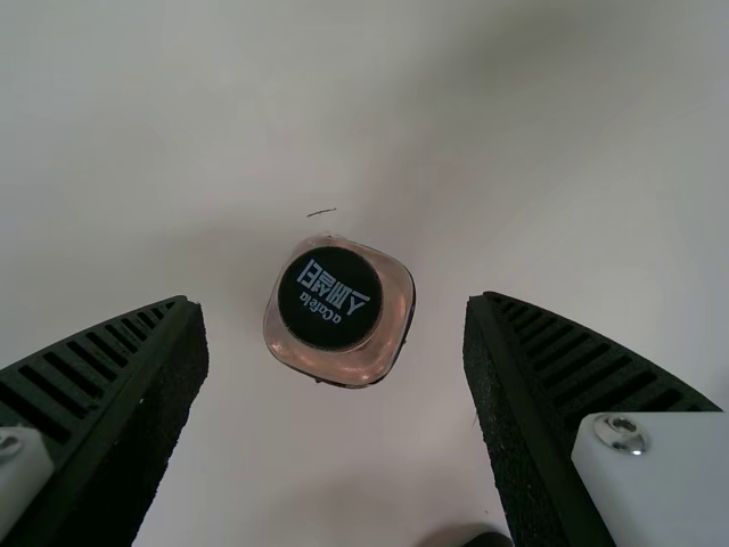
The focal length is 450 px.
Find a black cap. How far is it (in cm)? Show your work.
Position in the image: (330, 290)
Endpoints: (278, 298), (382, 298)
Size in pixels = 382 - 278 = 104 px
Actual size ≈ 3.9 cm
Depth = focal length · actual size / size in pixels = 450 · 3.9 / 104 = 16.9 cm
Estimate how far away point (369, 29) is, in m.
0.371
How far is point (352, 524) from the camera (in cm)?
30.2
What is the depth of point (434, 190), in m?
0.345
